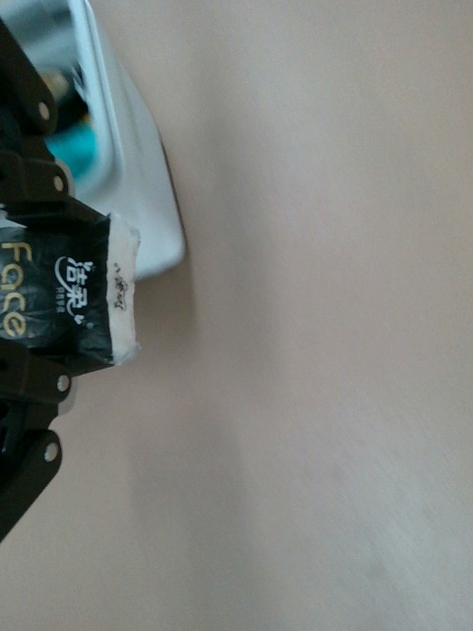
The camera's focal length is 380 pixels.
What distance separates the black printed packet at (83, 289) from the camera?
Its depth is about 12.8 centimetres.
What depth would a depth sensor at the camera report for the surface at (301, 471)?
Depth: 25.2 centimetres.
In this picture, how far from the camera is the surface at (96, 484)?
Somewhere near 28.0 centimetres.
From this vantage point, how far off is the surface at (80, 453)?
About 28.8 centimetres.
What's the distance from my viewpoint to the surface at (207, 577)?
Estimated at 25.0 centimetres.
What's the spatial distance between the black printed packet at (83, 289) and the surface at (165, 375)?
About 16.8 centimetres apart.
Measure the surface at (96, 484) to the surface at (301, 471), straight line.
Estimated: 15.1 centimetres.
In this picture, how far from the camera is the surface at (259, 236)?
The camera is 29.4 centimetres from the surface at (259, 236).
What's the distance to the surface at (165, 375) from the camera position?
28.7 centimetres.
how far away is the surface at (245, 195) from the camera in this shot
Around 30.5 centimetres.
